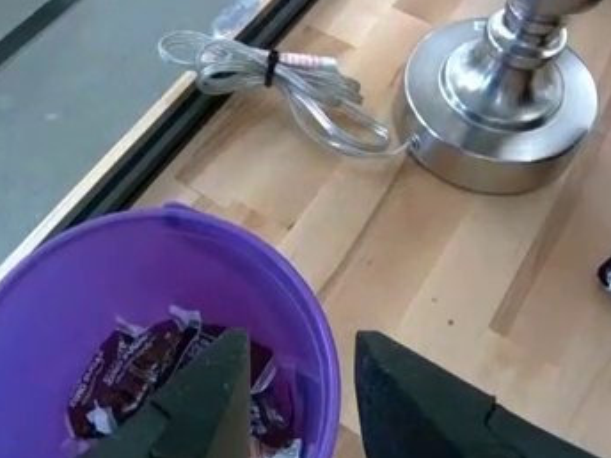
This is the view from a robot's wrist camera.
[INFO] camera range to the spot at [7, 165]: 137.4 centimeters
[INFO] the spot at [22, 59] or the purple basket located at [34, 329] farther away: the spot at [22, 59]
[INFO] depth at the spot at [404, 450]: 8.1 centimeters
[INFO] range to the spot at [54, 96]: 149.0 centimeters
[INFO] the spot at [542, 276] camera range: 36.5 centimeters
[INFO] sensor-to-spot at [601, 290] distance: 36.2 centimeters
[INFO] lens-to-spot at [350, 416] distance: 31.7 centimeters
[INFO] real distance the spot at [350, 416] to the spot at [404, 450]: 24.7 centimeters
